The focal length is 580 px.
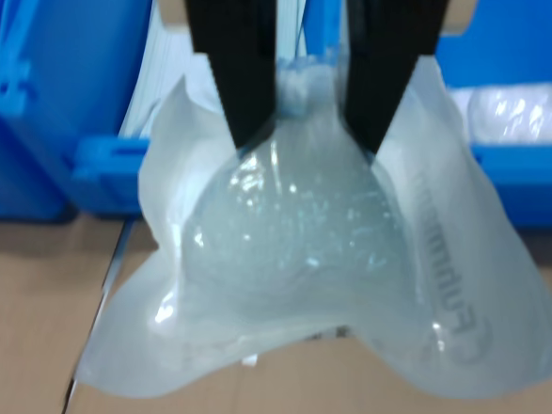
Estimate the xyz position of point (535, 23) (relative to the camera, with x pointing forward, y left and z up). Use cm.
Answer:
(37.3, -16.7, 11.8)

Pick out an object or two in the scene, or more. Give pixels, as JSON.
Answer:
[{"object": "packet", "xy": [309, 249]}]

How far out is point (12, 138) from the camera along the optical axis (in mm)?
272

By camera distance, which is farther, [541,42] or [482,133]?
[541,42]

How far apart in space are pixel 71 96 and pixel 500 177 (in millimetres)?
209

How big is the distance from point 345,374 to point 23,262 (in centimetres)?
18.7

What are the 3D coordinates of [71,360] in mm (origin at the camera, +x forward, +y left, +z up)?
(288, 100, -75)

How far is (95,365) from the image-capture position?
0.281 metres

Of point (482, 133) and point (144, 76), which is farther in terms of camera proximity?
point (144, 76)

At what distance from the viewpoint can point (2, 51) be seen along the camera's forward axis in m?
0.252

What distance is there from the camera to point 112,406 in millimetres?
272

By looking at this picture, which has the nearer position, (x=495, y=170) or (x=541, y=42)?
(x=495, y=170)

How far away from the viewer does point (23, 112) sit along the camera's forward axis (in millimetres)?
246

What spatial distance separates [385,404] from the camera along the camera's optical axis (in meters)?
0.261

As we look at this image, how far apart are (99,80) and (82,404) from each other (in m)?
0.171

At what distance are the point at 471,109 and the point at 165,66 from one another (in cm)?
18.5

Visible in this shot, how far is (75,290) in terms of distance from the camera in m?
0.313

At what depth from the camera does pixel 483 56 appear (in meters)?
0.363
